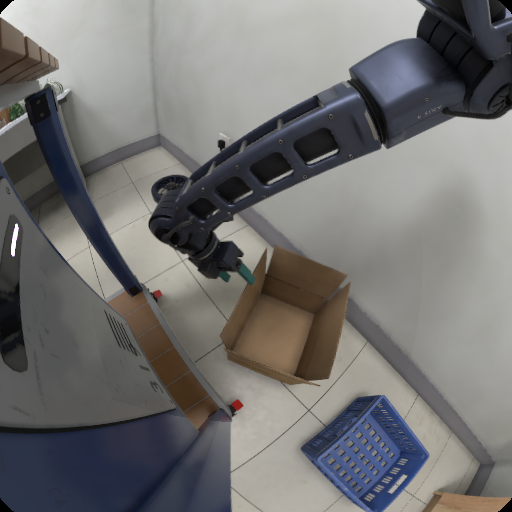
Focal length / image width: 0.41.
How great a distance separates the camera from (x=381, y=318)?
66.8 cm

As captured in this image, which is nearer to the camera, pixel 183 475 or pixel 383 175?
pixel 183 475

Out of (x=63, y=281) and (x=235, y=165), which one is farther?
(x=235, y=165)

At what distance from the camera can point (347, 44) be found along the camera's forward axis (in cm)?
29.4

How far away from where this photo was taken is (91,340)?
11.5 centimetres

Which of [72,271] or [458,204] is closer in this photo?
[72,271]

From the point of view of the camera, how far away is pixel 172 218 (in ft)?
1.011

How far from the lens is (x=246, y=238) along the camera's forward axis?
3.375 feet

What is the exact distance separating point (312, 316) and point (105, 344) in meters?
0.790

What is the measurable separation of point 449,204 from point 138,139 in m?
1.950

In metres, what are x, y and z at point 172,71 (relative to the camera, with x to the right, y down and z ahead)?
(-0.507, -1.121, 0.874)

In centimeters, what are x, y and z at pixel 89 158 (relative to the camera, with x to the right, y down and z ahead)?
(-129.8, -76.0, 117.4)

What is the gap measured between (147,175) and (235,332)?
126.2 centimetres

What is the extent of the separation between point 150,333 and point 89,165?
4.983ft

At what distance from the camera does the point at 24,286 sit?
0.061 meters

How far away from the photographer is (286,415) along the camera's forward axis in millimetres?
585

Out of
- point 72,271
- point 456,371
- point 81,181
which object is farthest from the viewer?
point 456,371

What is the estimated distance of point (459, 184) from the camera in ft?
0.958

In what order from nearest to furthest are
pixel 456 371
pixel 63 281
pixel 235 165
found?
pixel 63 281 → pixel 235 165 → pixel 456 371

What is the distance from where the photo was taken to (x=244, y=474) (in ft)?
1.435

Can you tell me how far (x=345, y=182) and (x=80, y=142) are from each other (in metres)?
1.749

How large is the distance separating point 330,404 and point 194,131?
4.830ft

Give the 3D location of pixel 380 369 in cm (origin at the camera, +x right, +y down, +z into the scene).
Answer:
(52.2, 47.6, 69.6)
